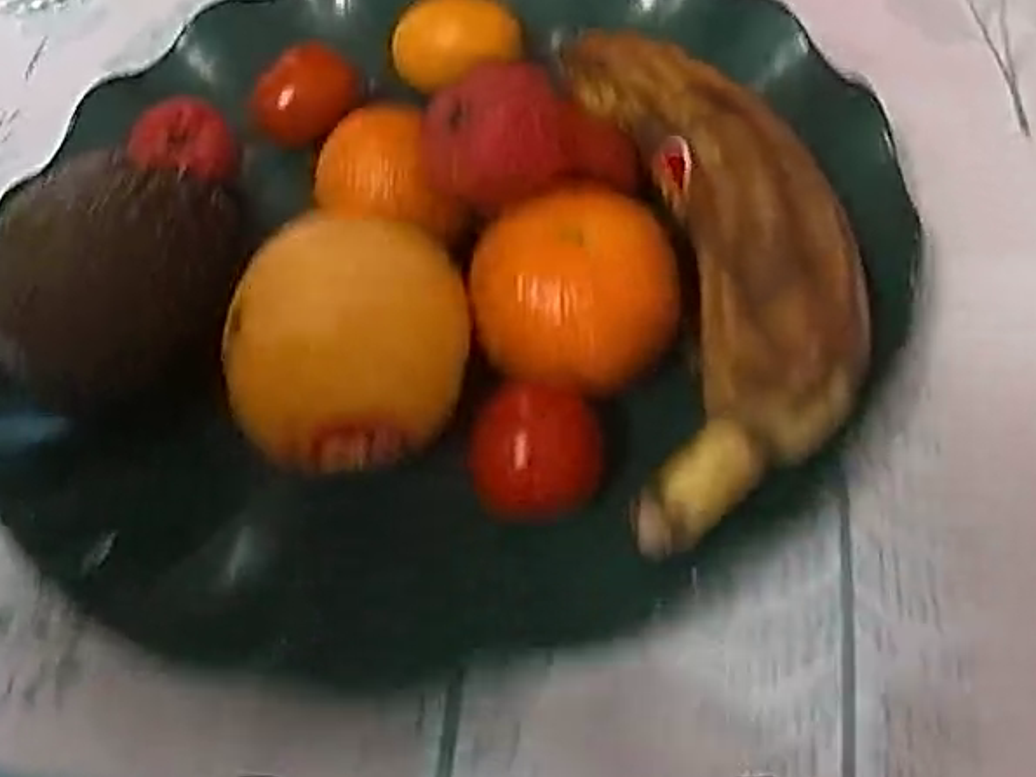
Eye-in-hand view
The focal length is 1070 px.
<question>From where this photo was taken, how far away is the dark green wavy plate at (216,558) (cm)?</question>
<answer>22.9 cm.</answer>
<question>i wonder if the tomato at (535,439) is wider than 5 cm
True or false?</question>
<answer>False.</answer>
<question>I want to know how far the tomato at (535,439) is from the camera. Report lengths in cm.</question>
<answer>21.4 cm.</answer>
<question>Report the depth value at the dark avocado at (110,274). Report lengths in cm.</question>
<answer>21.4 cm.</answer>
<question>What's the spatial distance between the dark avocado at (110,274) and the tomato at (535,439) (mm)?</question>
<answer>98 mm.</answer>
